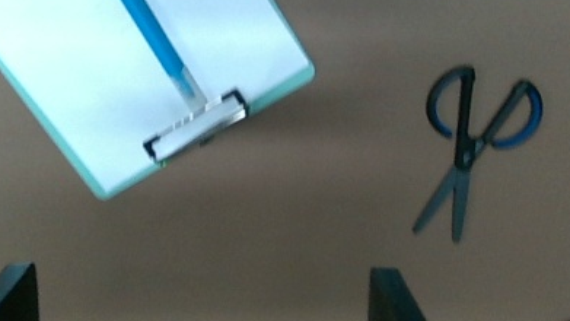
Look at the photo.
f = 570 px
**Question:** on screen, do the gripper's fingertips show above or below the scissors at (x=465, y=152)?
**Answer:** Below

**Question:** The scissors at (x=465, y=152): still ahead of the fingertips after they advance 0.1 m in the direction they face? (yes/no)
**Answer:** Yes

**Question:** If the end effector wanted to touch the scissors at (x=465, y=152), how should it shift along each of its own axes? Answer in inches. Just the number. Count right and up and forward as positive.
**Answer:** (+8.1, -1.7, +12.6)

